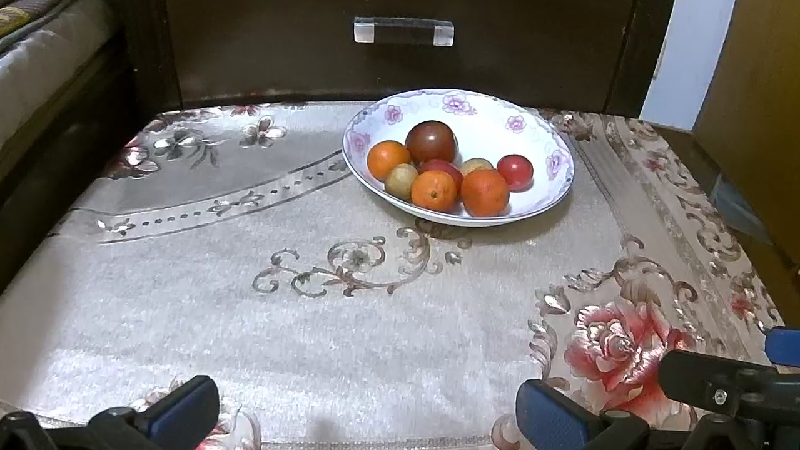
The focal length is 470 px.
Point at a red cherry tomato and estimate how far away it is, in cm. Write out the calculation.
Pixel: (517, 171)
Edge pixels: (506, 155), (528, 187)
Span in pixels = √((528 - 506)² + (187 - 155)²) = 39 px
Actual span ≈ 2.9 cm
Depth = focal length · actual span / span in pixels = 470 · 2.9 / 39 = 34.9 cm
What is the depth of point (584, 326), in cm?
27.3
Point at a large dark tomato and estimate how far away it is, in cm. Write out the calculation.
Pixel: (430, 139)
Edge pixels: (405, 143), (454, 141)
Span in pixels = √((454 - 405)² + (143 - 141)²) = 49 px
Actual span ≈ 3.8 cm
Depth = focal length · actual span / span in pixels = 470 · 3.8 / 49 = 36.4 cm
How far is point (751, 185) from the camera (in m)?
0.66
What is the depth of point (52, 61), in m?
0.29
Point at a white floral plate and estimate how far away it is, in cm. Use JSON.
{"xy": [493, 128], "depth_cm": 39.5}
